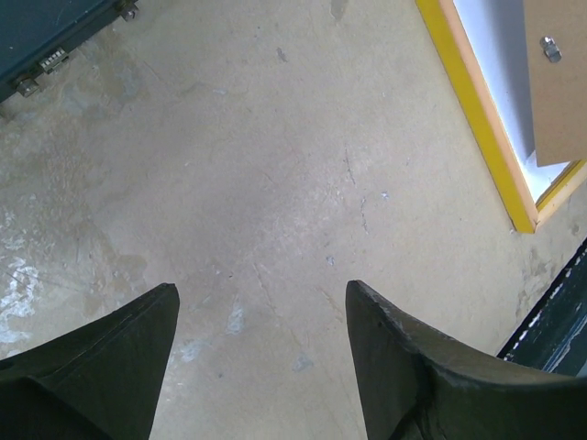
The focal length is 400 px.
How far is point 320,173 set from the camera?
0.986 feet

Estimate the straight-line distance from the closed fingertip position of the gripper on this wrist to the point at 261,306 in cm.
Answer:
15.0

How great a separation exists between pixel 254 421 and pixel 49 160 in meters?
0.232

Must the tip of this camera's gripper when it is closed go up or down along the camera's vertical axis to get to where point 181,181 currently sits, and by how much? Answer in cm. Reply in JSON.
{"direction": "up", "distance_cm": 5.1}

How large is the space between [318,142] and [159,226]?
131 mm

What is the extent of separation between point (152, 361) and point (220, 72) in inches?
7.93

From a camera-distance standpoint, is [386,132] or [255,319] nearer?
[255,319]

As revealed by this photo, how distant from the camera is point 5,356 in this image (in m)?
0.224

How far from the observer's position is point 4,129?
21.2cm

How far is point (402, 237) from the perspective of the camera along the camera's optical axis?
341 millimetres

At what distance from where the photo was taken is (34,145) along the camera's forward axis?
21.9cm

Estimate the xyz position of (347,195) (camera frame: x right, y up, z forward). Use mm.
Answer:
(42, 19, 313)

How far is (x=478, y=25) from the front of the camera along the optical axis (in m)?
0.347

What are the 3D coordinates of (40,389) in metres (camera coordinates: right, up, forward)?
(-0.040, -0.027, 0.061)

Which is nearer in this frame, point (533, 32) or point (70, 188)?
point (70, 188)

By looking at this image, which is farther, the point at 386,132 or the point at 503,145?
the point at 503,145

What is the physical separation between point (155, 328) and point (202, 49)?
198 millimetres

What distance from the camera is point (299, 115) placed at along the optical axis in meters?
0.288

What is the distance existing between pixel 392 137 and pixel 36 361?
299mm

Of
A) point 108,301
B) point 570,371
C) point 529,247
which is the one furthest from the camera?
point 570,371

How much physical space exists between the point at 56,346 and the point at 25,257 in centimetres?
17.5

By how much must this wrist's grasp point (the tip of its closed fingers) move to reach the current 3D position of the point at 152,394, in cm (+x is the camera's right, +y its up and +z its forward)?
(-3.0, -2.6, -3.2)

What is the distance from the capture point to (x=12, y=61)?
0.580 ft

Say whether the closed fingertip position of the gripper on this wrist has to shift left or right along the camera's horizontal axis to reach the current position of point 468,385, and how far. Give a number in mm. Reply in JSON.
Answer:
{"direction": "right", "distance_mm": 36}

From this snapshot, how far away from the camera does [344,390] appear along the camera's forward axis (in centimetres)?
33.4

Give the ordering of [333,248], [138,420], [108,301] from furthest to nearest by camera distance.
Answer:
[333,248], [108,301], [138,420]

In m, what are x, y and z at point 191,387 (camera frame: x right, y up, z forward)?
(-0.073, -0.119, 0.275)
